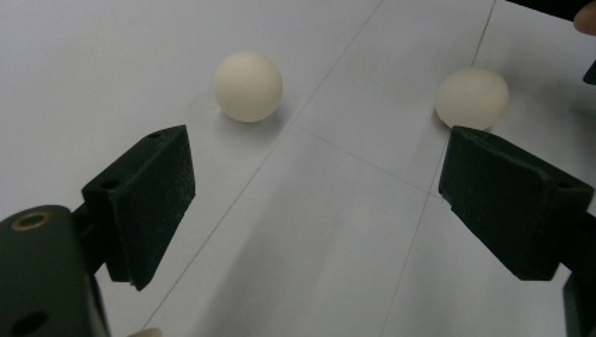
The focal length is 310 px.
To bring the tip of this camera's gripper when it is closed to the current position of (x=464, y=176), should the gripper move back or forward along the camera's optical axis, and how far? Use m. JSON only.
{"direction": "back", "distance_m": 0.036}

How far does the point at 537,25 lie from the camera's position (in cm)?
28.4

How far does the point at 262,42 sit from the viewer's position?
23.3 cm

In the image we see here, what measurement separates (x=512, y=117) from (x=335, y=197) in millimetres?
151

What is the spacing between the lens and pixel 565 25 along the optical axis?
29.0 cm

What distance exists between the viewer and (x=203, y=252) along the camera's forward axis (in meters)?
0.144

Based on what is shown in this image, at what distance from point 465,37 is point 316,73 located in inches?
5.83

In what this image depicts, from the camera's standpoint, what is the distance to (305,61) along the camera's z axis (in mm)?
227

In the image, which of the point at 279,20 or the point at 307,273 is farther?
the point at 279,20

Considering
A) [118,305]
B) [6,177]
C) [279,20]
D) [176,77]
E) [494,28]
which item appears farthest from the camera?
[494,28]

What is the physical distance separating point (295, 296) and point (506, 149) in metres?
0.107

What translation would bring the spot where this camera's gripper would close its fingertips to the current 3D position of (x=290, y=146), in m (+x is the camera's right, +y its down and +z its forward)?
(-0.009, -0.009, 0.075)

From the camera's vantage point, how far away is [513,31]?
0.905ft

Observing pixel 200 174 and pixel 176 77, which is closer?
pixel 200 174

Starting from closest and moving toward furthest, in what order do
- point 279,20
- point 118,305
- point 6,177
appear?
point 118,305 < point 6,177 < point 279,20

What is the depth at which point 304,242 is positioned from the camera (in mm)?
152

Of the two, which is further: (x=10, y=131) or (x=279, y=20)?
(x=279, y=20)

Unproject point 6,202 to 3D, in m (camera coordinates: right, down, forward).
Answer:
(-0.141, 0.016, 0.146)

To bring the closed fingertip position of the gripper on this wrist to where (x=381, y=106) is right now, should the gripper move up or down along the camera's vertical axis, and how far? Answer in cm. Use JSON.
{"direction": "up", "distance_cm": 3.9}

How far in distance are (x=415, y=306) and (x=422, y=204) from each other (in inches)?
2.19

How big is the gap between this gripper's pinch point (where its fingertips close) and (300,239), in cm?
6.0

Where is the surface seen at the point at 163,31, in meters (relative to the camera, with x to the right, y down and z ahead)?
(-0.101, -0.103, 0.227)

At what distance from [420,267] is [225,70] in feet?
0.469

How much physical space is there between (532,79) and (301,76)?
0.187 metres

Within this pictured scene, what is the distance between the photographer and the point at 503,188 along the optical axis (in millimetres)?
60

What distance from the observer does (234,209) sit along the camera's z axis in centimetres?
15.7

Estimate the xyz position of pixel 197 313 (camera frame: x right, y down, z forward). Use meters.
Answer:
(-0.043, 0.062, 0.130)
